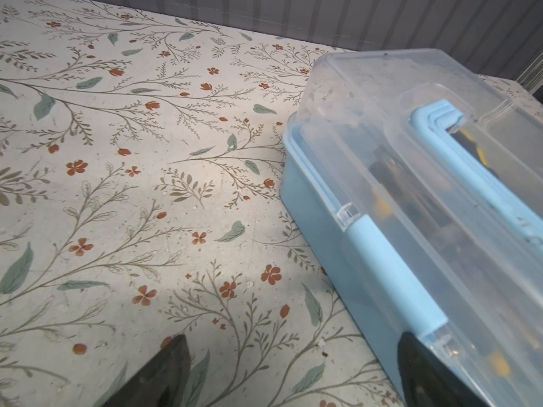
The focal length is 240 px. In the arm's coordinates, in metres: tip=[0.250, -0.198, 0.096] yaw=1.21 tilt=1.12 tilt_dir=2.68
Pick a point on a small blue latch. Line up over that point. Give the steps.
Small blue latch: pixel (394, 270)
Where the gripper would land: (263, 371)
Offset right in the image ≈ 0.046 m
Offset up in the image ≈ 0.030 m
Image right, in the arm's axes = (cos(yaw), sin(yaw)) = (cos(1.21), sin(1.21)) = (0.353, 0.936)
Image up, in the arm's axes = (-sin(yaw), cos(yaw)) = (-0.936, 0.353)
Move = offset right × image right + offset up × image up = 0.046 × (0.353, 0.936) + 0.030 × (-0.936, 0.353) = (-0.012, 0.054) m
Goal = tip + move = (0.250, -0.198) + (-0.012, 0.054) = (0.238, -0.144) m
Length of the move = √((-0.012)² + 0.054²) = 0.055 m
Lined up before moving (within 0.02 m)? 0.055 ≥ 0.02, so no
